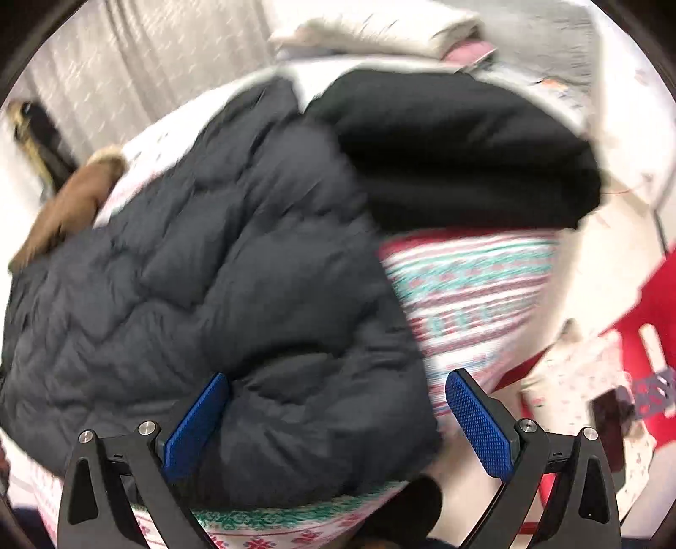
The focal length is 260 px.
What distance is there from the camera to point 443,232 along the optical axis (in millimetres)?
199

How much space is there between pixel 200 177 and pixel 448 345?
0.714 feet

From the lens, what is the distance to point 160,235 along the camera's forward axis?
159 millimetres

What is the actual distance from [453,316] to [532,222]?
11.9 cm

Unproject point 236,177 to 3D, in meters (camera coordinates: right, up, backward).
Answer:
(-0.068, 0.083, -0.155)

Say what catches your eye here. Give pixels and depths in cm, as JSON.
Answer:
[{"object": "black garment", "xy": [464, 152], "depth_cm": 14.8}]

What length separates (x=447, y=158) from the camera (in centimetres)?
16.0

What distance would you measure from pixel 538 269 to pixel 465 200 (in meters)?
0.083

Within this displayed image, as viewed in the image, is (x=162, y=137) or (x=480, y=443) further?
(x=162, y=137)

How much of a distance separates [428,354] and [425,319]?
0.024 metres

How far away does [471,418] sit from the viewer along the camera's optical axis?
8.0 centimetres

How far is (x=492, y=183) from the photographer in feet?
0.529

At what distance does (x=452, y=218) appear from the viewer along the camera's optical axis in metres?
0.188

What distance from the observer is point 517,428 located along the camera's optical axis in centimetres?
6.0

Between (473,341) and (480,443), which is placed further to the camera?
(473,341)

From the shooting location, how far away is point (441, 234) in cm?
19.8

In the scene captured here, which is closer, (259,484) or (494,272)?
(259,484)

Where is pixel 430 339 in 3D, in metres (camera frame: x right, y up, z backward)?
(0.060, -0.025, -0.157)
